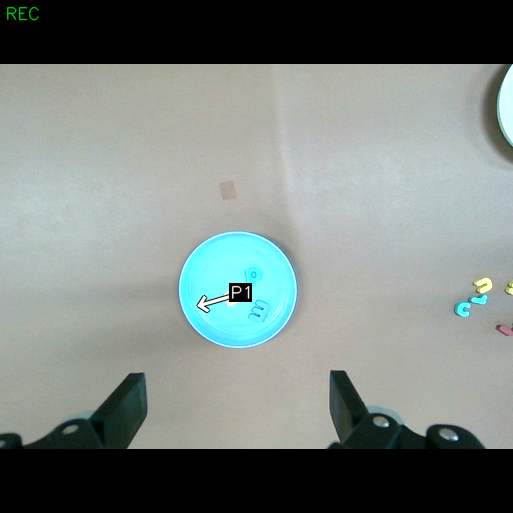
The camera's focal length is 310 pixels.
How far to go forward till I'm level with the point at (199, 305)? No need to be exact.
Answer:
About 0.37 meters.
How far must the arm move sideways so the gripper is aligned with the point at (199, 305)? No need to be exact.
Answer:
Roughly 0.09 meters left.
